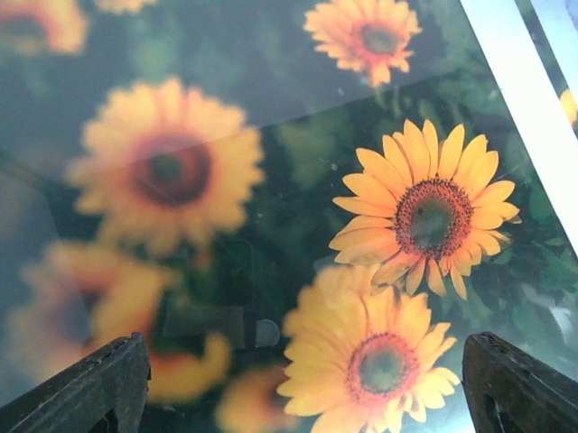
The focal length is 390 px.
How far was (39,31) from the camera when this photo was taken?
0.123 metres

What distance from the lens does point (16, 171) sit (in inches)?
4.56

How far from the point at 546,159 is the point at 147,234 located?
155mm

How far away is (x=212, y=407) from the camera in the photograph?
0.118 metres

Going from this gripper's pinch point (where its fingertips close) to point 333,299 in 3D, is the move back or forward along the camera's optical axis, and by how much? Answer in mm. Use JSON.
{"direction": "forward", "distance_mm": 35}

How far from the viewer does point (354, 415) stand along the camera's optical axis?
0.126 meters

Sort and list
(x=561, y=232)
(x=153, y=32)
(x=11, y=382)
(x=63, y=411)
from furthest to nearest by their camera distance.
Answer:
1. (x=561, y=232)
2. (x=153, y=32)
3. (x=11, y=382)
4. (x=63, y=411)

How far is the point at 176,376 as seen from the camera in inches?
4.60

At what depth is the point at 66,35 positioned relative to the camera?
0.124 metres

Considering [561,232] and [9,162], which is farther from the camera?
[561,232]

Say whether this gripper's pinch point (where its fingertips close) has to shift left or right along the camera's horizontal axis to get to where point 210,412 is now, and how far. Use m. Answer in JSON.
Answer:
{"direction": "left", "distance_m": 0.027}

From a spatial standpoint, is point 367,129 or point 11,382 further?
point 367,129

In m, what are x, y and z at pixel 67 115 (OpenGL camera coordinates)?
(-0.068, 0.031, -0.121)

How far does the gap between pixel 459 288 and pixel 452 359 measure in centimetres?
2.5

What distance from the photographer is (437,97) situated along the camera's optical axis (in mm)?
149

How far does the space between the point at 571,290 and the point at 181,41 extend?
17.2cm

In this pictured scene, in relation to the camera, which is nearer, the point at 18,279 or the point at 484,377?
the point at 484,377

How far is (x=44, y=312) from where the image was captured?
4.42 inches

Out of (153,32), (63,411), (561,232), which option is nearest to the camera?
(63,411)

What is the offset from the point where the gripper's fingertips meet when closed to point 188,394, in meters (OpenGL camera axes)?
(-0.034, -0.019, -0.022)

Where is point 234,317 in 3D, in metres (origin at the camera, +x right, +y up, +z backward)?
(-0.017, -0.032, -0.123)

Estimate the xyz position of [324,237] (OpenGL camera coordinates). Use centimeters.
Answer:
(1.2, -0.7, -13.3)

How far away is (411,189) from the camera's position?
0.142 metres

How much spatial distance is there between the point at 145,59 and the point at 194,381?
104mm

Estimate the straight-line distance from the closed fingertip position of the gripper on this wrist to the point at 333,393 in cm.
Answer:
4.0

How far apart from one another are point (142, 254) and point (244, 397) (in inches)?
2.11

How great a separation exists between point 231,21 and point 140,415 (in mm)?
125
